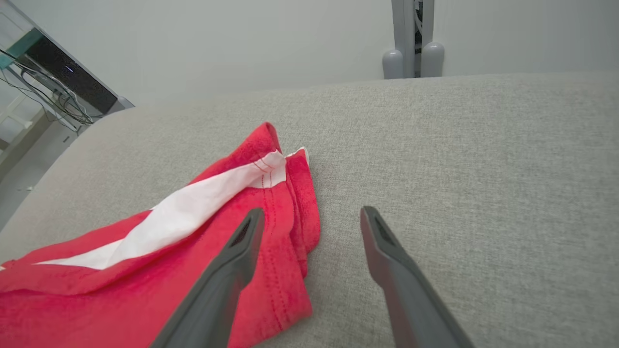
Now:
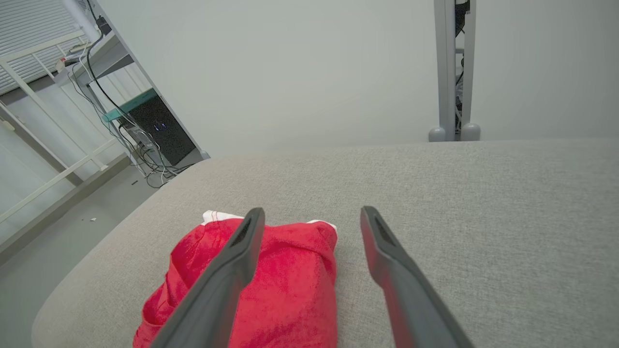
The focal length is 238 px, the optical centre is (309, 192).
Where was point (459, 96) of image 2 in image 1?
[419, 3]
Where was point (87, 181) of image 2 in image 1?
[13, 143]
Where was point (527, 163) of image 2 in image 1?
[485, 125]
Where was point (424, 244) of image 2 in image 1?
[318, 273]
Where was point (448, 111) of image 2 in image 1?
[405, 26]
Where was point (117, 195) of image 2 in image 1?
[49, 156]
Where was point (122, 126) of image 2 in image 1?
[25, 72]
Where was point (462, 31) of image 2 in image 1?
out of view
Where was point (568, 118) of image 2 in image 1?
[551, 33]
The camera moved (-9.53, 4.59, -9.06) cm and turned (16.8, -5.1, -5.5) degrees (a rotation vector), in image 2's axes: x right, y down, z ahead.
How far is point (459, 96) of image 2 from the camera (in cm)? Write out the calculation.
Same point in image 1: (419, 3)
Lens distortion: small
With the camera's turn undone = (419, 3) rotated by (-16.8, 5.1, 5.5) degrees = (439, 102)
Parallax in x = 439 - 459 = -20 px
Pixels from centre = 439 - 309 = 130 px
Depth = (focal length * move right - pixels from centre * move ahead) / parallax = (238 * (-9.53) - 130 * (-9.06)) / (-20) = (-2268.14 - (-1177.8)) / (-20) = -1090.34 / (-20) = 54.5 cm
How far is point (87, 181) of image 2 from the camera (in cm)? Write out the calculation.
Same point in image 1: (13, 143)
Lens distortion: too large to triangulate
Depth by eye ≈ 174.3 cm
